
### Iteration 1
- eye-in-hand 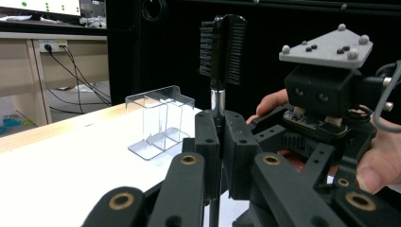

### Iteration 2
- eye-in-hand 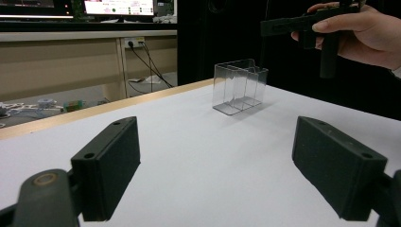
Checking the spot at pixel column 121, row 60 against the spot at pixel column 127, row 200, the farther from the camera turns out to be the spot at pixel column 121, row 60.
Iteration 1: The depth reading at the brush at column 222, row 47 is 9.3 cm.
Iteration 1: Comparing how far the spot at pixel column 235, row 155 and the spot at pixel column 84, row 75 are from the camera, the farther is the spot at pixel column 84, row 75.
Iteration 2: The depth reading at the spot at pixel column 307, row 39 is 33.0 cm.
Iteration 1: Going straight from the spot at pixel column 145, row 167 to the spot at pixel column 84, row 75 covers 145.4 cm.
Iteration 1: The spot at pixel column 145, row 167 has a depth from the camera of 34.1 cm.
